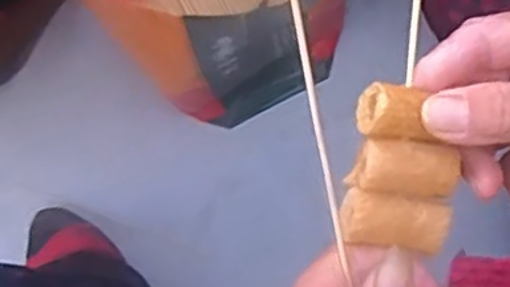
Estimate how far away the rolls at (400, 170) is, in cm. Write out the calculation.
Edges: (400, 85), (400, 250)
True span ≈ 6.2 cm
Span in pixels = 250 − 85 = 165 px
Focal length ≈ 820 px
Distance = focal length × true span / span in pixels = 820 × 6.2 / 165 = 30.8 cm
